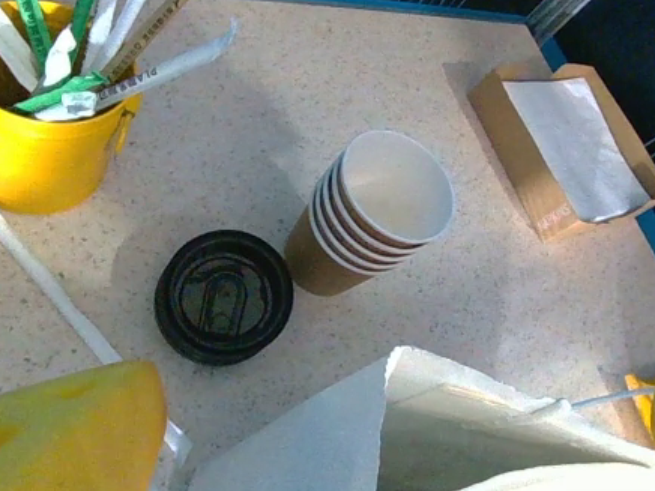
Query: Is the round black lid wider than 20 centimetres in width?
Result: no
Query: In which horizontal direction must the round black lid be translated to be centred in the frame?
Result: right
